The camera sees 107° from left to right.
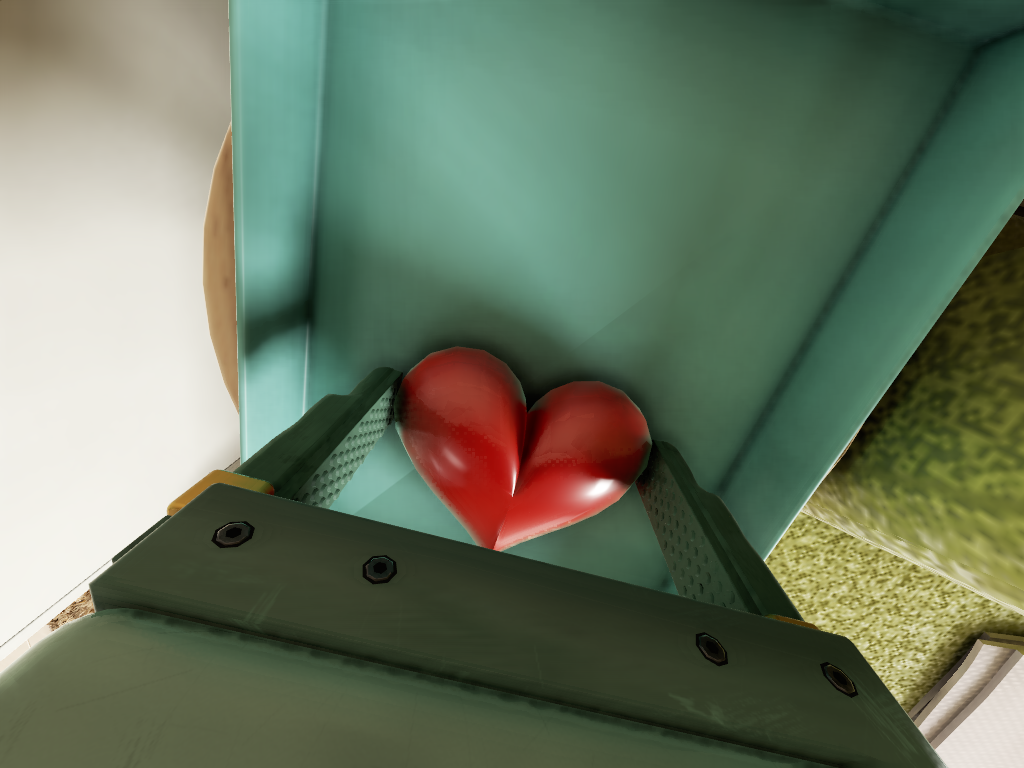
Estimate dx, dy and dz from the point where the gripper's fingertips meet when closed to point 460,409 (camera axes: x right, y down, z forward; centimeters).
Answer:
(-2.1, -0.9, -2.6)

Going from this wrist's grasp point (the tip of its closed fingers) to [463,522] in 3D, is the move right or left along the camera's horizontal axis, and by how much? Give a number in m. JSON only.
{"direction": "left", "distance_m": 0.023}

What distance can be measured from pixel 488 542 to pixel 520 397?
56 mm

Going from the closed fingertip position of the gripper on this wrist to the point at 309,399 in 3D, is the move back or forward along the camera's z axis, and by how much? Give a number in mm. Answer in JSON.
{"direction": "forward", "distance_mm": 19}

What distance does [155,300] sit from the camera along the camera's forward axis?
425 mm

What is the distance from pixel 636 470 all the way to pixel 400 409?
88 millimetres

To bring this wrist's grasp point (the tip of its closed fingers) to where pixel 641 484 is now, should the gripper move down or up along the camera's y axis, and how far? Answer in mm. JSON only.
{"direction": "down", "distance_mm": 22}

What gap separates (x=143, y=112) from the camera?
1.190ft

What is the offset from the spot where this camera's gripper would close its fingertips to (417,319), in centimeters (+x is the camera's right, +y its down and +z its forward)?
(-4.2, -4.3, 0.2)

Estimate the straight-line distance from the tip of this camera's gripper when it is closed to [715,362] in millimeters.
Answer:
82

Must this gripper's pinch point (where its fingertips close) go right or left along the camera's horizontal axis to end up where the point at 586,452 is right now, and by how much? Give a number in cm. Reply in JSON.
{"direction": "right", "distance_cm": 2.0}

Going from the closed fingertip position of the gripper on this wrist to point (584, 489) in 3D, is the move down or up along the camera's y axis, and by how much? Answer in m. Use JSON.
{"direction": "down", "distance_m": 0.019}

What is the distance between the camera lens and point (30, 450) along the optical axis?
0.34 m

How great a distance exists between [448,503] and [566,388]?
6.1 cm

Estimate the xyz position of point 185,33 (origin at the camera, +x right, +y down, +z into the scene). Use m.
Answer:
(-0.326, -0.350, 0.382)

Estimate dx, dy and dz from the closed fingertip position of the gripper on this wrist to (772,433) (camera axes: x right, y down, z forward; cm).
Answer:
(10.1, 0.3, 0.3)

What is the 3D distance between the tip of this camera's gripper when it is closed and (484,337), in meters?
0.04

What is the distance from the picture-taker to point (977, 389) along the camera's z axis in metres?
0.14

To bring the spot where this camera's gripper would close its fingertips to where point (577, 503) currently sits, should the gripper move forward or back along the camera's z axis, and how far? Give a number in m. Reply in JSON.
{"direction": "back", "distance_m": 0.018}

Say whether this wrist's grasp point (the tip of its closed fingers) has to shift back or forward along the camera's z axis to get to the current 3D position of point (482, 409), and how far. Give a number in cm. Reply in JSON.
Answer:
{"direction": "back", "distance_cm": 2.6}
